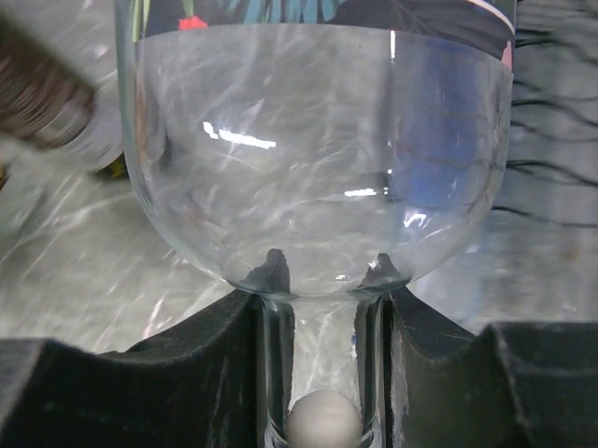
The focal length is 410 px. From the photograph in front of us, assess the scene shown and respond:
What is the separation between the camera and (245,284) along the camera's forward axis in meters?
0.097

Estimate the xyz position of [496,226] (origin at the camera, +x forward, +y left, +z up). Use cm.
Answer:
(32.5, -16.7, -0.2)

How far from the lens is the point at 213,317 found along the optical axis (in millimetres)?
96

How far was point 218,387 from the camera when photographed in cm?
7.4

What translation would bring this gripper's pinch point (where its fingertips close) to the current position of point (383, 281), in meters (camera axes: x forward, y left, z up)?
(-0.054, -0.009, 0.004)

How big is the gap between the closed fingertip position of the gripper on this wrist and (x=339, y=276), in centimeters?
5.9

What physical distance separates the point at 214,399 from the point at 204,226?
0.120ft

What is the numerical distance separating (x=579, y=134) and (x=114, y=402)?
39.8 cm

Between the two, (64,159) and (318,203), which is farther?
(64,159)

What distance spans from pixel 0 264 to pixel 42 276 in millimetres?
48

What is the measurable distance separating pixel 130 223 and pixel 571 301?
1.290ft

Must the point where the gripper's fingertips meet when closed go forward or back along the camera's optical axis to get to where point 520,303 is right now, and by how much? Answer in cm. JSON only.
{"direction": "forward", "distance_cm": 15.9}

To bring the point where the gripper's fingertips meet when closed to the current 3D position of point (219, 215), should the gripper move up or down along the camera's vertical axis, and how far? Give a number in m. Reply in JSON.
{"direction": "up", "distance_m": 0.020}

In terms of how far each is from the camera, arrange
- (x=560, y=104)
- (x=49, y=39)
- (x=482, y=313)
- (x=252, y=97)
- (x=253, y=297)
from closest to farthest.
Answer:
(x=252, y=97)
(x=253, y=297)
(x=482, y=313)
(x=560, y=104)
(x=49, y=39)

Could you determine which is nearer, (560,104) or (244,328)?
(244,328)

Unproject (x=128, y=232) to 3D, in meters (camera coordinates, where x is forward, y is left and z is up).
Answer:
(0.399, 0.158, -0.008)

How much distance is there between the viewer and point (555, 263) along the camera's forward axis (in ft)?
1.012

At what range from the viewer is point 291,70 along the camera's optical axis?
0.083 metres

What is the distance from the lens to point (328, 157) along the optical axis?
0.085m

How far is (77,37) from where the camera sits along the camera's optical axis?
0.474 metres

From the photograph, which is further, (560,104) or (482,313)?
(560,104)

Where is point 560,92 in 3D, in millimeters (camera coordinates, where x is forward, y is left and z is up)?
(340, -236, 119)

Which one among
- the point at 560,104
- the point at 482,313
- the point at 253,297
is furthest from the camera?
the point at 560,104

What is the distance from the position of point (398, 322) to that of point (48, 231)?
0.422 meters

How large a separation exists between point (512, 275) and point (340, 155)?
0.946 ft

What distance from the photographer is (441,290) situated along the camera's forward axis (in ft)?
1.062

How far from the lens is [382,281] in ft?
0.310
